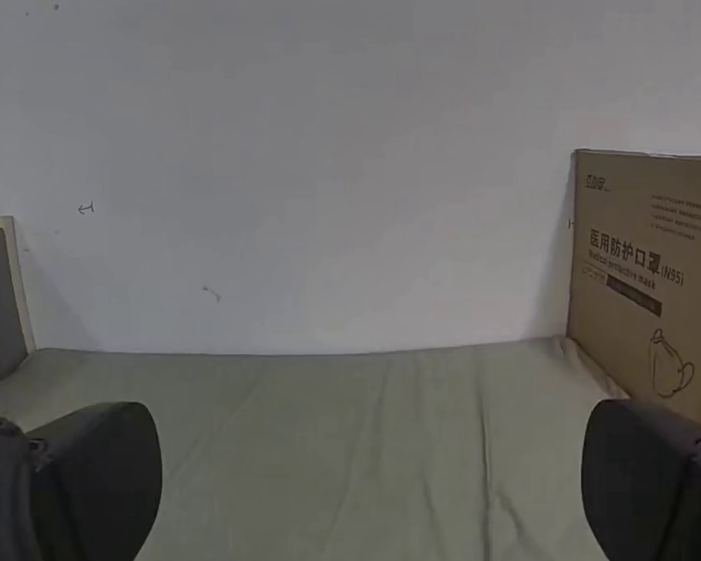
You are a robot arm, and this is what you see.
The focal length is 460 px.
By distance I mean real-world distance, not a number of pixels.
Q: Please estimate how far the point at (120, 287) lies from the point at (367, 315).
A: 64.4 centimeters
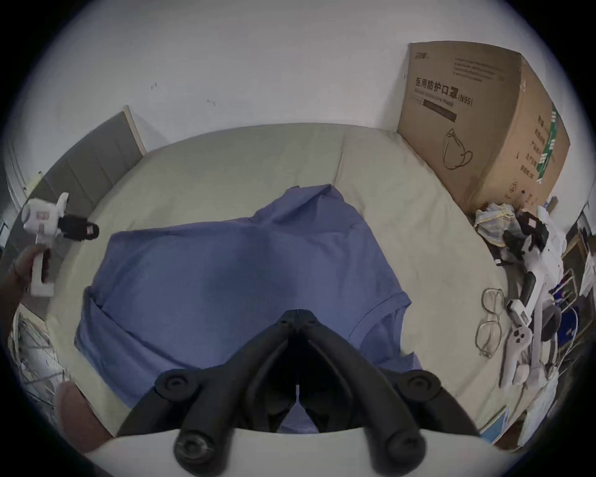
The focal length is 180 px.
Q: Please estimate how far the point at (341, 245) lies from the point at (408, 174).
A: 35.8 centimeters
